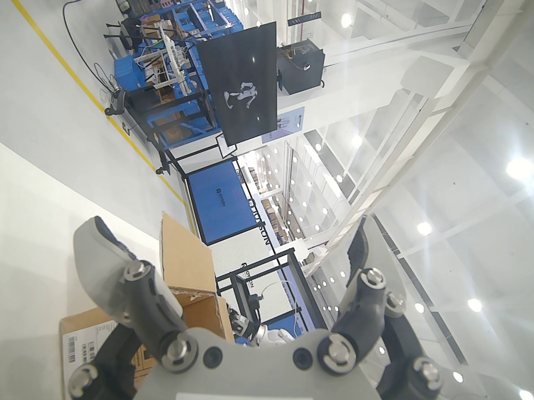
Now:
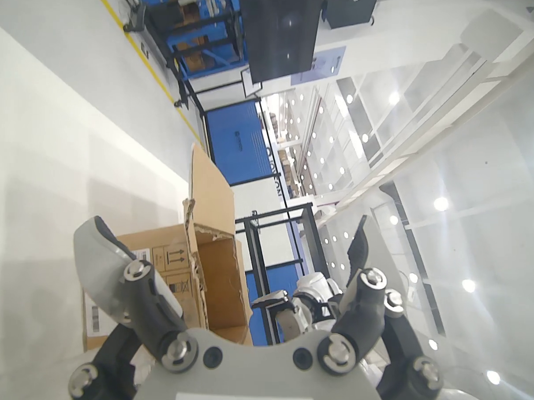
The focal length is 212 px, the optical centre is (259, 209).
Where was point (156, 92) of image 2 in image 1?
[139, 163]
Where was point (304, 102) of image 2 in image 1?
[278, 155]
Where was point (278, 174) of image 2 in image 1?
[262, 224]
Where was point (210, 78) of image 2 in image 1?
[189, 145]
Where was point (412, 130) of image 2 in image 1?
[378, 166]
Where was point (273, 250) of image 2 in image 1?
[267, 301]
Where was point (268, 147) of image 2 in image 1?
[249, 199]
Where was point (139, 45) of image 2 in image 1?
[120, 124]
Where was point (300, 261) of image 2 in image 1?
[298, 310]
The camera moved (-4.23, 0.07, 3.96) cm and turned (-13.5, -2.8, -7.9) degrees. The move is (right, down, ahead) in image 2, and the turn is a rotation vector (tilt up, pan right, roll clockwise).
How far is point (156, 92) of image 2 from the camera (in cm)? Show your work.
In image 1: (139, 163)
Lens distortion: small
Without the rotation = (139, 163) rotated by (13.5, 2.8, 7.9) degrees = (153, 92)
Shift in x = 153 - 156 = -3 px, too small to triangulate
Estimated depth: about 218.1 cm
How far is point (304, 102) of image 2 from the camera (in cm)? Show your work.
In image 1: (278, 155)
Lens distortion: small
Without the rotation = (278, 155) rotated by (13.5, 2.8, 7.9) degrees = (302, 101)
Shift in x = 302 - 304 = -2 px, too small to triangulate
Estimated depth: about 537.0 cm
